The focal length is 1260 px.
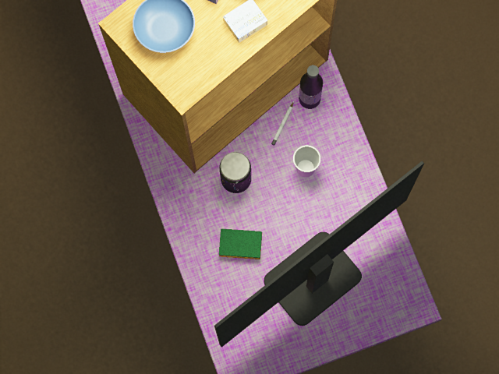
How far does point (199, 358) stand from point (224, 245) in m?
0.892

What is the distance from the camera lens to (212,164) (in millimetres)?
3389

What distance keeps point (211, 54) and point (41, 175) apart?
1508 millimetres

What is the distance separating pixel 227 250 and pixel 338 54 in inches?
49.73

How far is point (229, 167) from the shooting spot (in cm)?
324.7

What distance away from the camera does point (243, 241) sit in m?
3.309

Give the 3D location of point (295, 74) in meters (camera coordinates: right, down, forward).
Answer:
(0.127, -0.307, 3.438)

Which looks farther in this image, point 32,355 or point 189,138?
point 32,355

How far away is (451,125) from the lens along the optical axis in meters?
4.277

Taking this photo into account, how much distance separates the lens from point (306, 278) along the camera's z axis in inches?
125.35

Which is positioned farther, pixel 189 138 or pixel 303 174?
pixel 303 174

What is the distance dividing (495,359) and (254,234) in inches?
46.62

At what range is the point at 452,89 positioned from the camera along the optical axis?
14.133 ft

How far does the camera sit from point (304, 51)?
345.3cm

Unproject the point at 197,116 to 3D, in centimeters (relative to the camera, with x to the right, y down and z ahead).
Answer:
(-12.9, -17.6, 313.8)

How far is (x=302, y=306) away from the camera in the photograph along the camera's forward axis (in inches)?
129.33

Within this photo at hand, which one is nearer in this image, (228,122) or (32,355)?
(228,122)
